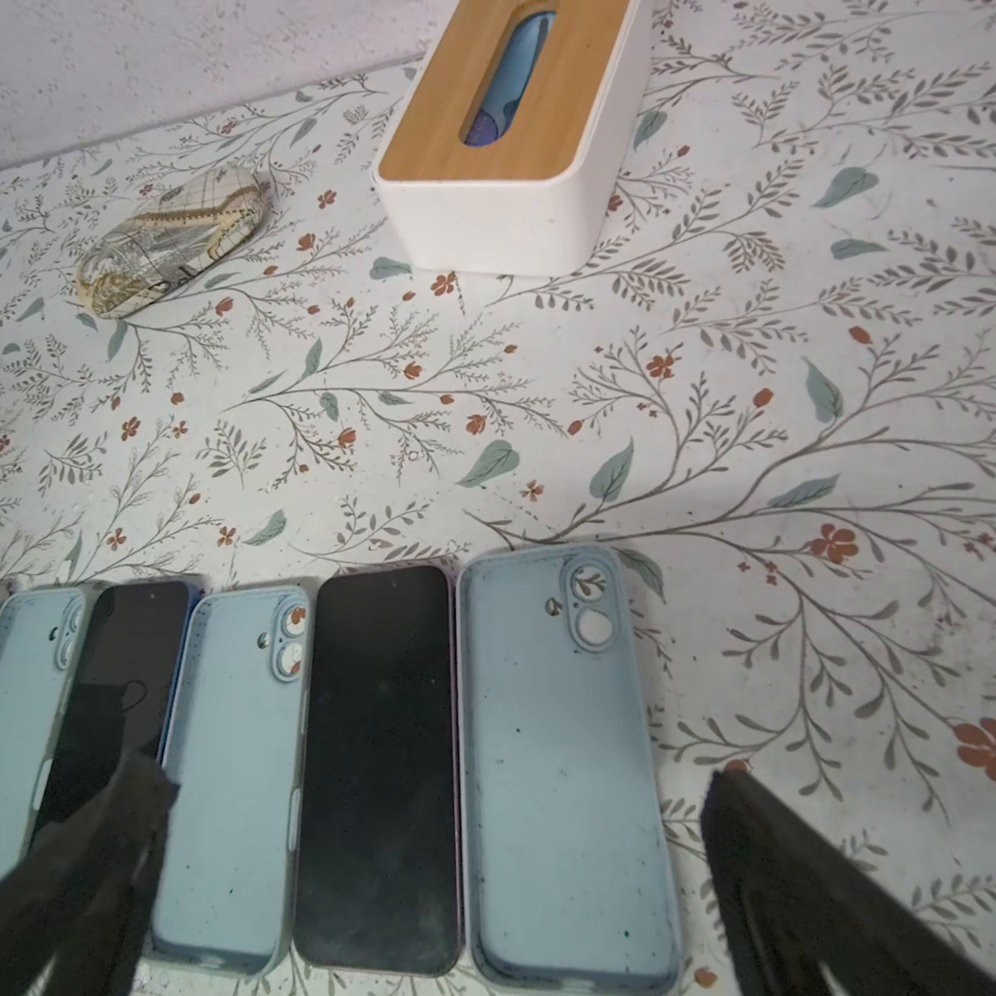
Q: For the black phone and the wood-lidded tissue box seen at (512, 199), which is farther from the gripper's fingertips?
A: the wood-lidded tissue box
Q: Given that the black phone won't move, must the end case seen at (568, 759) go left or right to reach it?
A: left
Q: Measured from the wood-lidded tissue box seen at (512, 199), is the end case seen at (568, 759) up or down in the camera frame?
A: down
